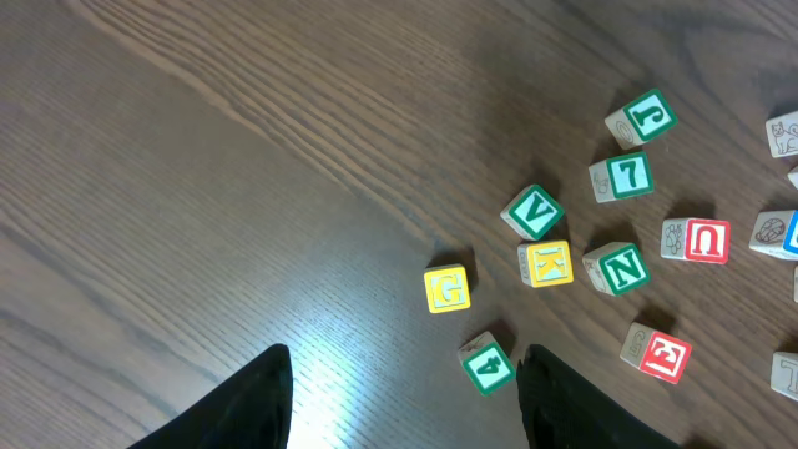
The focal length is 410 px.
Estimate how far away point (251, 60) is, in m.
0.34
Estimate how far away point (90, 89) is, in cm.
34.2
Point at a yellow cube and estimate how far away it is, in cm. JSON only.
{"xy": [447, 293], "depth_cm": 29.3}
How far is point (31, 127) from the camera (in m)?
0.34
